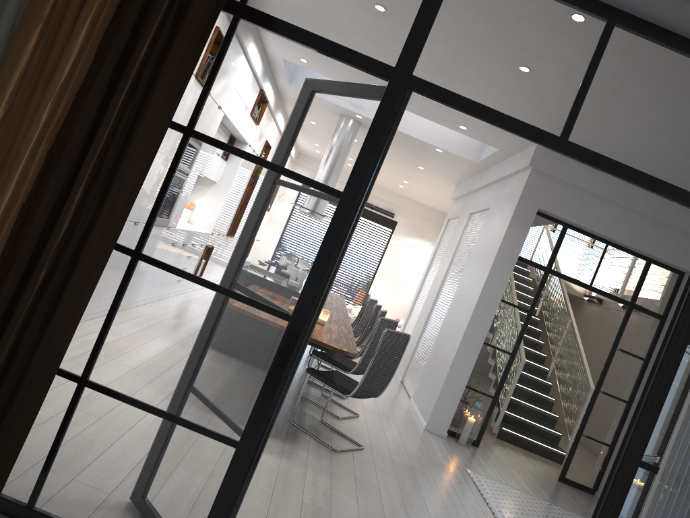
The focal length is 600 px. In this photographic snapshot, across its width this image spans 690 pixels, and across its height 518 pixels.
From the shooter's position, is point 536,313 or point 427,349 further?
point 536,313

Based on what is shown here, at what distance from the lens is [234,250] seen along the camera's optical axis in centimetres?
230

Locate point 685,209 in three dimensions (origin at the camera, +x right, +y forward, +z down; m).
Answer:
(3.71, 6.51, -0.37)

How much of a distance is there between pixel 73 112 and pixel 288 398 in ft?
13.0

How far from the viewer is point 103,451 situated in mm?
2280

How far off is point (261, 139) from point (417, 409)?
18.0ft

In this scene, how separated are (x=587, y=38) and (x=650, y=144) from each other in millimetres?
479

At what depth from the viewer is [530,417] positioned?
816cm

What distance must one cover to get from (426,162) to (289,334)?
25.9 feet

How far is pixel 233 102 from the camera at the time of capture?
231 centimetres

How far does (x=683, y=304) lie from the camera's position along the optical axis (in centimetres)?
233

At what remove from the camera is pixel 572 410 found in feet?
26.3

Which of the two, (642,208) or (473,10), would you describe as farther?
(642,208)

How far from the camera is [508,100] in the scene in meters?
2.33

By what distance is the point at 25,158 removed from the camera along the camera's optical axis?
76.3 inches

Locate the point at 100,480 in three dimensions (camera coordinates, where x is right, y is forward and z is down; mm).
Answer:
(-934, 2278, 904)

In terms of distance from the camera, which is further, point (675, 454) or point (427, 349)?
point (427, 349)

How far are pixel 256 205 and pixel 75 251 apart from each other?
0.67 m

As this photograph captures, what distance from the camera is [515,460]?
22.3 ft

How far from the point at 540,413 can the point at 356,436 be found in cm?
406

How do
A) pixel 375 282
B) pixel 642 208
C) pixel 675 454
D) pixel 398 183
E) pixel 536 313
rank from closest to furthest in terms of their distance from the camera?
1. pixel 675 454
2. pixel 642 208
3. pixel 536 313
4. pixel 398 183
5. pixel 375 282

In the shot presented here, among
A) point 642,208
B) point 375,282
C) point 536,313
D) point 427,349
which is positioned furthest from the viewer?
point 375,282

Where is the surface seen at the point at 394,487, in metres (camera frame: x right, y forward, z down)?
(0.36, 4.30, 1.76)
